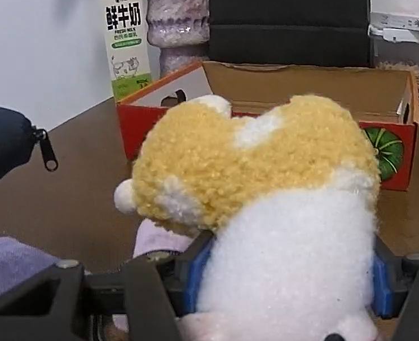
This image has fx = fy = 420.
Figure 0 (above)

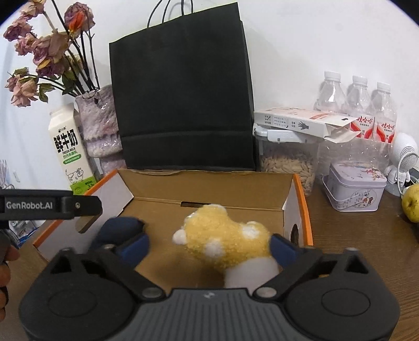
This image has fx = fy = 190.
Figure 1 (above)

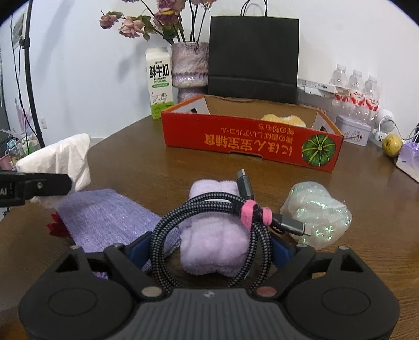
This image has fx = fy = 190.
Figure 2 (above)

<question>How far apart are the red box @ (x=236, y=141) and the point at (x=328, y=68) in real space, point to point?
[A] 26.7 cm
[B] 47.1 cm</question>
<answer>[B]</answer>
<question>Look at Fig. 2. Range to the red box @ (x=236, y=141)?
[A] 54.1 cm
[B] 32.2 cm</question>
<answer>[B]</answer>
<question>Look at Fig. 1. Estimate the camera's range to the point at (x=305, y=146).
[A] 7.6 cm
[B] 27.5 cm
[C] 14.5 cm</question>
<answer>[B]</answer>
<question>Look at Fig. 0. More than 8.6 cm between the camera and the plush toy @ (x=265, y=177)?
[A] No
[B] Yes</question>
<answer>[B]</answer>
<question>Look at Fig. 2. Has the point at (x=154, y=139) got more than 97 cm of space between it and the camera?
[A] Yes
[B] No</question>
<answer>[B]</answer>
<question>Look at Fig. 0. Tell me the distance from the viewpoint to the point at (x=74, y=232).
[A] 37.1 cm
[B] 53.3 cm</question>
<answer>[A]</answer>
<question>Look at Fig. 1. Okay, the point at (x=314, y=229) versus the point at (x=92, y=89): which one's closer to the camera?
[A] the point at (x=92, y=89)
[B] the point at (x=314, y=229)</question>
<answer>[B]</answer>
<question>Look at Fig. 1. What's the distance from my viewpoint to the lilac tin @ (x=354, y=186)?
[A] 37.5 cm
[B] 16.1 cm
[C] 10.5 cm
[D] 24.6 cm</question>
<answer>[D]</answer>
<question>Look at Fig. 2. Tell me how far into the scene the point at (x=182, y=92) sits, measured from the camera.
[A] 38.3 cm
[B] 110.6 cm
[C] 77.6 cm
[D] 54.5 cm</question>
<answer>[D]</answer>
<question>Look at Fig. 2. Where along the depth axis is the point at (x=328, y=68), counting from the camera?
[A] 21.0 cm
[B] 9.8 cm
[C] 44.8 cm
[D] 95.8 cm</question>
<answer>[C]</answer>
